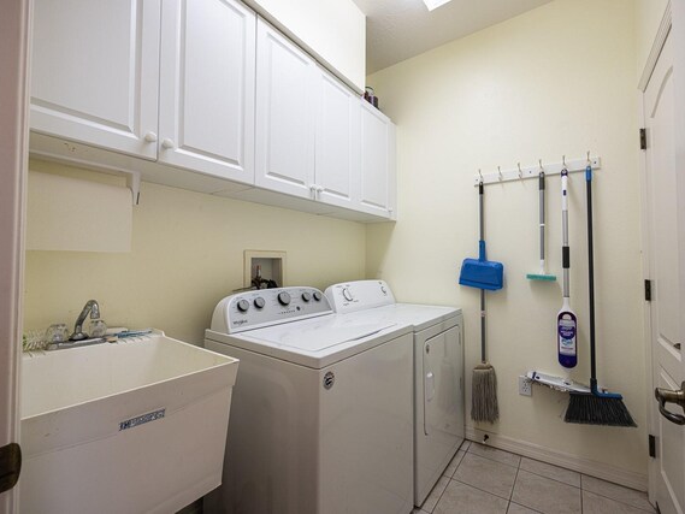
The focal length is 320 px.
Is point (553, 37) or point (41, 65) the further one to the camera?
point (553, 37)

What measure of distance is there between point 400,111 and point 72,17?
2039 millimetres

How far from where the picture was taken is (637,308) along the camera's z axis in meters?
1.60

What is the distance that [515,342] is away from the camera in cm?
195

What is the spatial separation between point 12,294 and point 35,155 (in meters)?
0.88

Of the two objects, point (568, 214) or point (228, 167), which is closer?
point (228, 167)

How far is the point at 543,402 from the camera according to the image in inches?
73.1

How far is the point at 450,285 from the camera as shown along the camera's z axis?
2201mm

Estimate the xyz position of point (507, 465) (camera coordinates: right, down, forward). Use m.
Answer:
(0.99, 1.24, 1.83)

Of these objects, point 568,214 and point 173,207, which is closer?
point 173,207

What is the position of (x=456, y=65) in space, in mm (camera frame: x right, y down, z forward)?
(822, -1370, 2217)

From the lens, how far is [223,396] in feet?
3.02

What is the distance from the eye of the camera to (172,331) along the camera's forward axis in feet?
4.79

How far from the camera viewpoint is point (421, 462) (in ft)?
5.07

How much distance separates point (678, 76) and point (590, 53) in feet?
4.98

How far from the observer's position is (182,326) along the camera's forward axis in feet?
4.89

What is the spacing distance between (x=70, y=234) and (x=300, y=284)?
116cm

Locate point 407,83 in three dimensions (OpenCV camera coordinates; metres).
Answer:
(0.51, -1.36, 2.45)

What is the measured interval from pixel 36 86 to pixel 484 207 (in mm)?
2137

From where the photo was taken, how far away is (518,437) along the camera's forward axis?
1933 mm

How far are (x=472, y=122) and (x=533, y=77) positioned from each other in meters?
0.42

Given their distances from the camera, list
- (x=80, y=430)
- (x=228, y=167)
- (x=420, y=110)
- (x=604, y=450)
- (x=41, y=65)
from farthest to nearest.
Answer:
(x=420, y=110), (x=604, y=450), (x=228, y=167), (x=41, y=65), (x=80, y=430)

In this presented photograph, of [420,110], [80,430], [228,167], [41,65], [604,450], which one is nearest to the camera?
[80,430]
